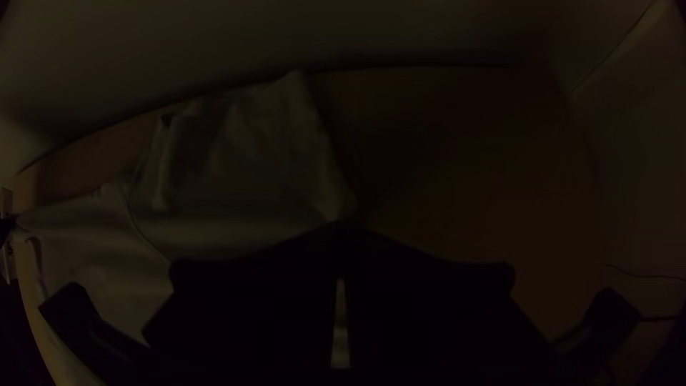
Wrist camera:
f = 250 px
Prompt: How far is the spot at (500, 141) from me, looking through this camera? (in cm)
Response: 19.0 cm

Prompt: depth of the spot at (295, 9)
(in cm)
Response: 16.1 cm

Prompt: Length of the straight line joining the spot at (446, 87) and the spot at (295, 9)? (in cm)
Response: 14.7 cm

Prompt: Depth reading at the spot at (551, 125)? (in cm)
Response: 19.9 cm

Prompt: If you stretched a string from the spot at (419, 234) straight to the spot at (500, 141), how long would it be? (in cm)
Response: 11.5 cm

